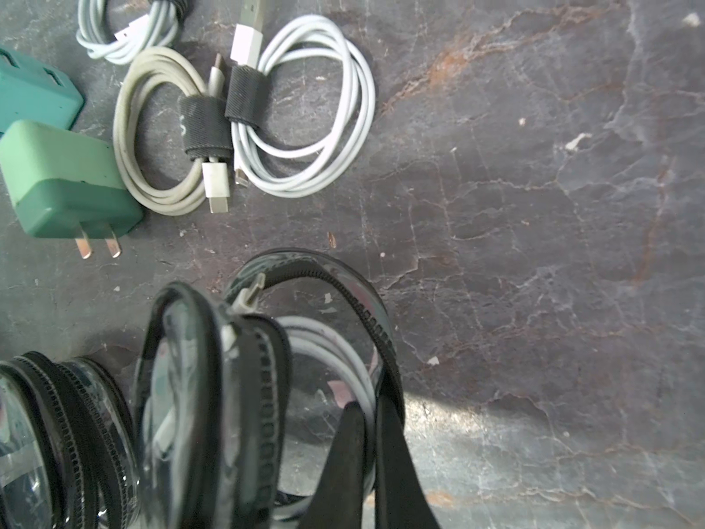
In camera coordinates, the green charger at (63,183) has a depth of 5.4 inches.
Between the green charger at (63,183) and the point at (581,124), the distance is 8.5 inches.
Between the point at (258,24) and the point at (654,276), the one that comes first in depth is the point at (654,276).
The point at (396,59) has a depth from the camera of 4.8 inches.
